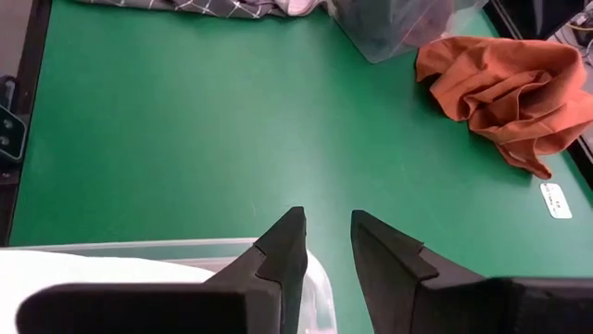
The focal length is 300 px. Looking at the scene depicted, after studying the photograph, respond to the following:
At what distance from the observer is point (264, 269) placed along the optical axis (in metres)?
0.063

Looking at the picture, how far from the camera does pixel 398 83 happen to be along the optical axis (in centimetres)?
46.3

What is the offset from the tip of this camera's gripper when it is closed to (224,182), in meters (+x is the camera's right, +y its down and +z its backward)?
(-0.091, -0.003, -0.225)

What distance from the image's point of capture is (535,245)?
1.251ft

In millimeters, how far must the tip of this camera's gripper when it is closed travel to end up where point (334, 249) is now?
230

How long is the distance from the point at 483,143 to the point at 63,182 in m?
0.537

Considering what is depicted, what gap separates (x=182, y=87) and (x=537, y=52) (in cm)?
46.2

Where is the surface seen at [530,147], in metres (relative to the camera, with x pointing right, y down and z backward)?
(0.309, -0.029, -0.390)

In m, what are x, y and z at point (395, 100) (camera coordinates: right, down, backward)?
(0.148, -0.102, -0.446)

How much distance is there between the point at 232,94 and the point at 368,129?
7.45 inches

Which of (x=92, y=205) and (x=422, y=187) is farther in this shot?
(x=422, y=187)

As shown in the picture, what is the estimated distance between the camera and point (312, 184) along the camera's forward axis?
35.6cm

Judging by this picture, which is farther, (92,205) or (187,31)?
(187,31)

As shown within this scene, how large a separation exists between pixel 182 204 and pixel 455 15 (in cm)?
40.9

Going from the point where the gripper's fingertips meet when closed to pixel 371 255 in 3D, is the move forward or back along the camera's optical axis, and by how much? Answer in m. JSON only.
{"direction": "back", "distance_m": 0.026}

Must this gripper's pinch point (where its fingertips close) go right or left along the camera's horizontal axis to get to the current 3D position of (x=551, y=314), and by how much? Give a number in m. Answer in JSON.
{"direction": "right", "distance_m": 0.019}

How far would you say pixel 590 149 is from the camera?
46.1cm

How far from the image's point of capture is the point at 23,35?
36.6cm

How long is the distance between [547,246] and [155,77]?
550 millimetres

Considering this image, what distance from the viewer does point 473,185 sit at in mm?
404

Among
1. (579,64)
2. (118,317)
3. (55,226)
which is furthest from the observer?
(579,64)

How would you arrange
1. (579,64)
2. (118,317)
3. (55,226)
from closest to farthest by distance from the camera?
(118,317), (55,226), (579,64)

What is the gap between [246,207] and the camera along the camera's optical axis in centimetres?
32.6

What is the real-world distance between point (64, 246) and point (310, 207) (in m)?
0.243

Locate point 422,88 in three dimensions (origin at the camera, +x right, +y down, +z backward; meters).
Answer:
(0.199, -0.126, -0.468)

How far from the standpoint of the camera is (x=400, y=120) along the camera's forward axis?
430mm
